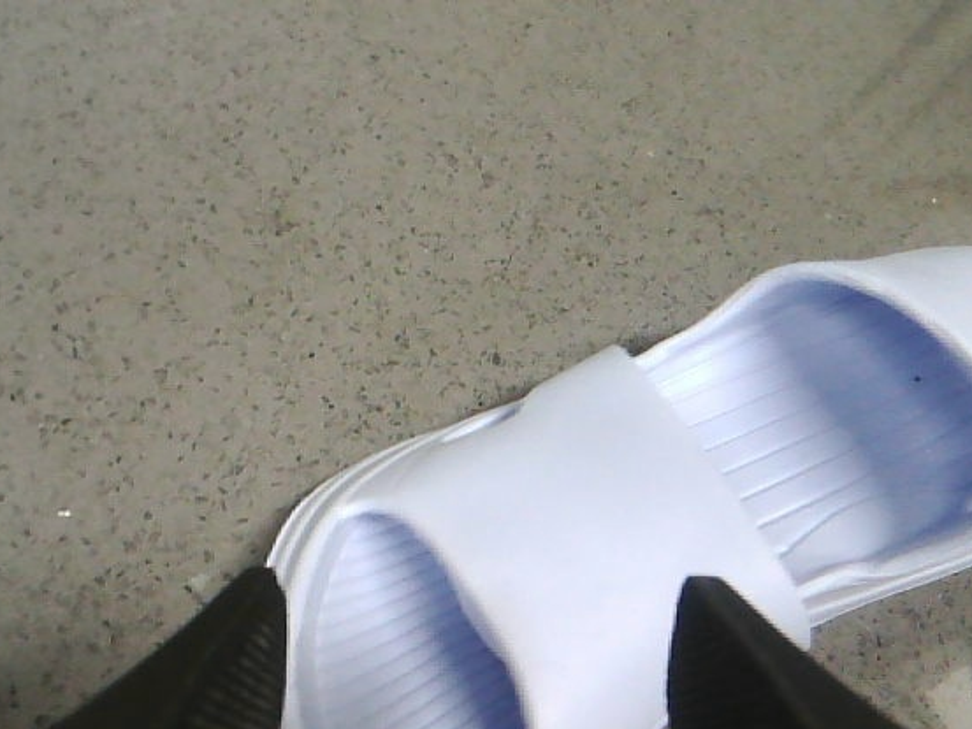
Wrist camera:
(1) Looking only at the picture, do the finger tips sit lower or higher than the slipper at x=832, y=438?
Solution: lower
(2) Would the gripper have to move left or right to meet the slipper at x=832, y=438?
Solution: right
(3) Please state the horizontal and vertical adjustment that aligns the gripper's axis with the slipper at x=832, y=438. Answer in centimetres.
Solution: right by 10.6, down by 3.4
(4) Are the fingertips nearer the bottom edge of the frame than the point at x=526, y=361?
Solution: yes
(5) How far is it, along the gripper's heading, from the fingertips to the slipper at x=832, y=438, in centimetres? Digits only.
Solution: 14.0
